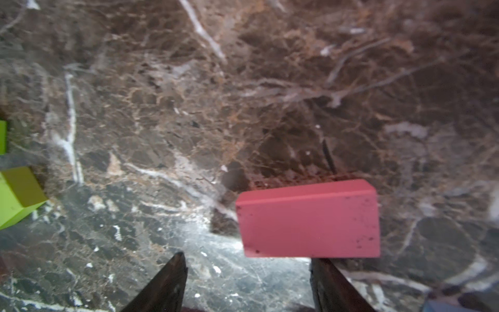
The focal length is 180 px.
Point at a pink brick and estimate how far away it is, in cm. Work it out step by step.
Location: (310, 218)
Endpoints: (239, 225), (378, 217)
Apparent span = √((378 - 239)² + (225 - 217)²) = 139 px
True span ≈ 5.9 cm
Depth = focal length · true span / apparent span = 180 · 5.9 / 139 = 7.6 cm
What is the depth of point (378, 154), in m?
0.077
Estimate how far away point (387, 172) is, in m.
0.078
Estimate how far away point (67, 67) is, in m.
0.108
